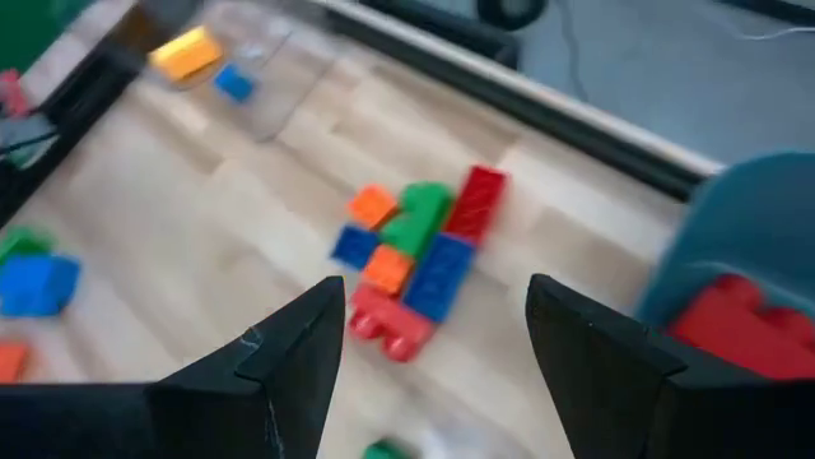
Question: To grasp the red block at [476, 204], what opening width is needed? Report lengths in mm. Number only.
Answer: 32

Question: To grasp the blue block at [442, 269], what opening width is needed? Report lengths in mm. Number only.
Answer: 34

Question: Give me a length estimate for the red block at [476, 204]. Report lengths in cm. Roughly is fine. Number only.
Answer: 6

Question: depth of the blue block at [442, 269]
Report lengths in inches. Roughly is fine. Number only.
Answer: 13

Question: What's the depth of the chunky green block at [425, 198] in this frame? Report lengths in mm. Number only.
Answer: 330

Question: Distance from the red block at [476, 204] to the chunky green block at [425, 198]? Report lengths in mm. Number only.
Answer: 41

